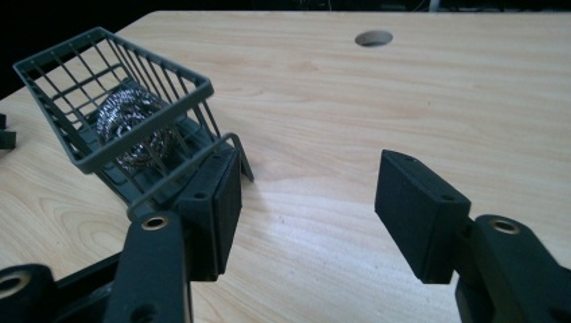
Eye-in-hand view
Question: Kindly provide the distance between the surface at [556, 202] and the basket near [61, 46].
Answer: Around 45.2 centimetres, point to point.

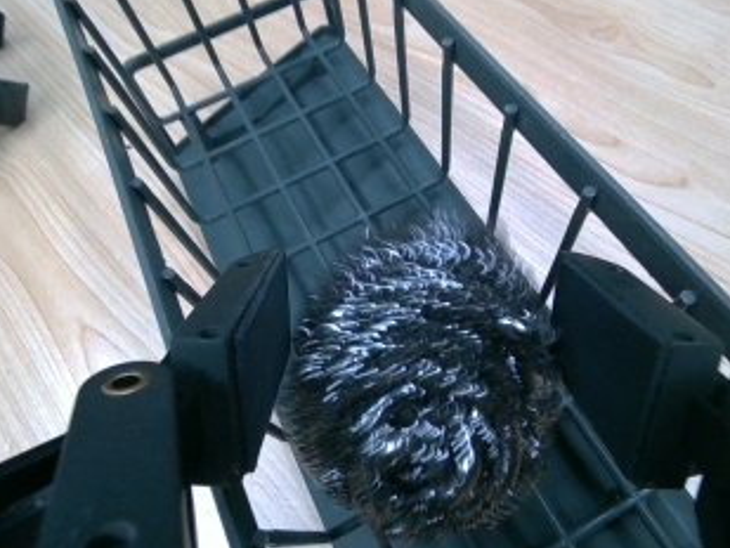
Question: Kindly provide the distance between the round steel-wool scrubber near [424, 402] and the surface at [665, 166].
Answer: Around 18.3 centimetres, point to point.

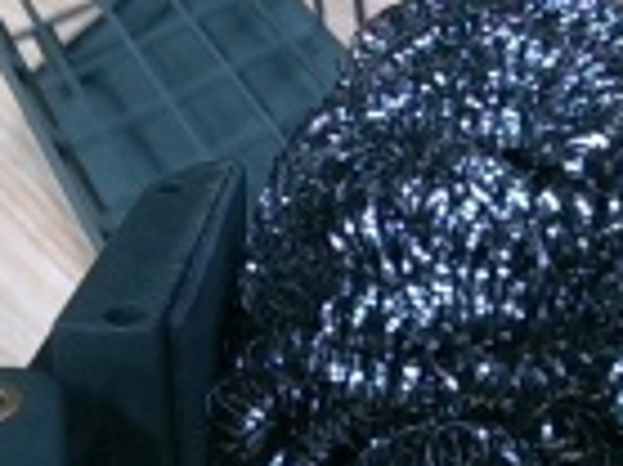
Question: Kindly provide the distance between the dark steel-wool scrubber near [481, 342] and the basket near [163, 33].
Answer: Around 25.3 centimetres, point to point.

